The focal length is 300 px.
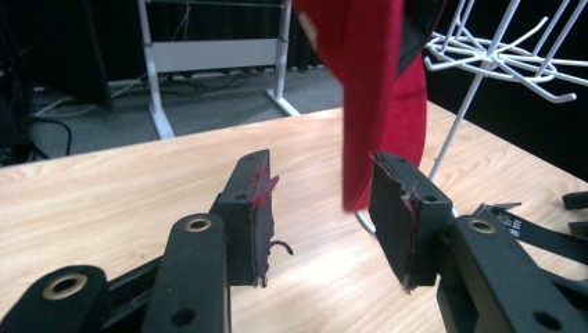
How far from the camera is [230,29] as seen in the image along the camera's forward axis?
1821 mm

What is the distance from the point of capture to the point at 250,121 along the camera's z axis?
1749 mm

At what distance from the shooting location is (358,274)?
30.5 cm

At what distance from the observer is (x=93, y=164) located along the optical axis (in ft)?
1.274

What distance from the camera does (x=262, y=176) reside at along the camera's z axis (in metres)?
0.091

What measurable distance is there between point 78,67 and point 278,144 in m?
1.377

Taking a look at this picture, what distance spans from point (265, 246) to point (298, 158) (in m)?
0.371

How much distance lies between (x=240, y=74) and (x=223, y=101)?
0.505m

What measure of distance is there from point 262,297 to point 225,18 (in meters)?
1.837

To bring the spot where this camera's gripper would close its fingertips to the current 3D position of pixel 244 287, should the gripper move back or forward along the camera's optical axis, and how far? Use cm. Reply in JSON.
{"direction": "forward", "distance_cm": 16.5}

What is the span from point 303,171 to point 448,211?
35.9cm

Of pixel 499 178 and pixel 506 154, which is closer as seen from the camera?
pixel 499 178

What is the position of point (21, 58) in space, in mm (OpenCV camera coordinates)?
(-1349, -535, 1481)

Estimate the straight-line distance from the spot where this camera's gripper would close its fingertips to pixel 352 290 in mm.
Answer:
213

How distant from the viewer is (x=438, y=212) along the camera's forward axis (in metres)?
0.074

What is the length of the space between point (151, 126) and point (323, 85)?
1338 millimetres

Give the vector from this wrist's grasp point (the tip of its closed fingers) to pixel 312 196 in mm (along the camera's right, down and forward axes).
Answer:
(15, 31, 278)

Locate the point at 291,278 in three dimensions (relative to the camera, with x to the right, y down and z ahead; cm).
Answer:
(-0.2, 10.8, 29.2)

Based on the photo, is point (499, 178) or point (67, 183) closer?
point (67, 183)

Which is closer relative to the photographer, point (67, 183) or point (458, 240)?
point (458, 240)

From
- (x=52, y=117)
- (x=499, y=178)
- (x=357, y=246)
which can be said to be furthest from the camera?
(x=52, y=117)

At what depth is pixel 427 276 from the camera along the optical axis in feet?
0.262

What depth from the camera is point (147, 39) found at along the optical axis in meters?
1.398

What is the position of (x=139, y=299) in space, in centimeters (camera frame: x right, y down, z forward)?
(-3.2, 2.7, 6.1)

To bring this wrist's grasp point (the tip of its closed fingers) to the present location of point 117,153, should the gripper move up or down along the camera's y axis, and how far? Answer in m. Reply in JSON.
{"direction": "up", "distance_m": 0.026}

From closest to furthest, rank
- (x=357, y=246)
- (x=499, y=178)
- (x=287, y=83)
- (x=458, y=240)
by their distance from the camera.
(x=458, y=240) < (x=357, y=246) < (x=499, y=178) < (x=287, y=83)

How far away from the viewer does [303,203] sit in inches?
14.90
